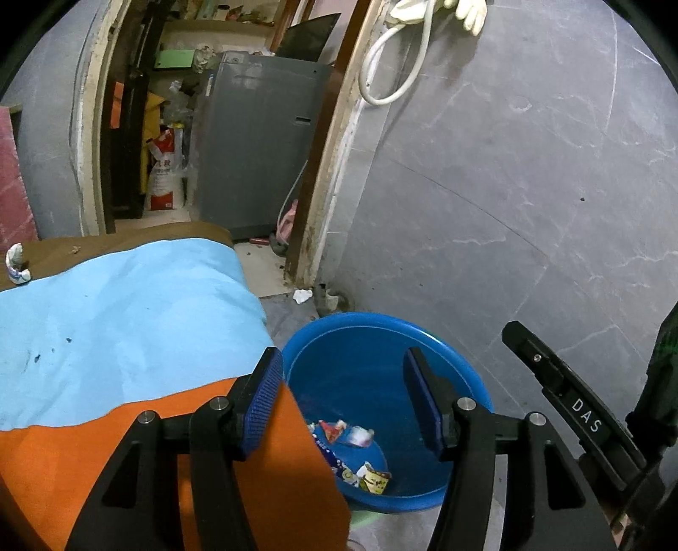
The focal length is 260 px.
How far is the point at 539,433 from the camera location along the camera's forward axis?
51 millimetres

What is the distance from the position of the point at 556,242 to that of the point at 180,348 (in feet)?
1.89

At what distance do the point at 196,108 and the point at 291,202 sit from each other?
0.71 metres

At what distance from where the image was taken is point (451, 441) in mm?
60

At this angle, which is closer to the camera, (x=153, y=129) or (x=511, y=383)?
(x=511, y=383)

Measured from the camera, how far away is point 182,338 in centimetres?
12.7

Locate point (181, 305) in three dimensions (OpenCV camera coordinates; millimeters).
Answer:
(-101, 13, 143)

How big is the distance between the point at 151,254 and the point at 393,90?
0.77 meters

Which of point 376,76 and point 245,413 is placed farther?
point 376,76

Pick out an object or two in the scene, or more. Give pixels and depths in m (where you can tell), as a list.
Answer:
- blue tub [373, 326]: 0.362 m
- bench [106, 305]

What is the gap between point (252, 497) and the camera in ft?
0.26

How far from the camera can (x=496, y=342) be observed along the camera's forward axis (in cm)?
50.9

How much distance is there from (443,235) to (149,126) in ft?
4.95

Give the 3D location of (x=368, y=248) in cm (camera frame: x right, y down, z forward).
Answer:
(9.3, -12.1, 83.8)

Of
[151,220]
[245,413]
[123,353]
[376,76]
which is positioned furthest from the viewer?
[151,220]

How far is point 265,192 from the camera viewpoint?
1045mm

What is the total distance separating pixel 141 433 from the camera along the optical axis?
0.168 feet

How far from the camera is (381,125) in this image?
2.226 feet
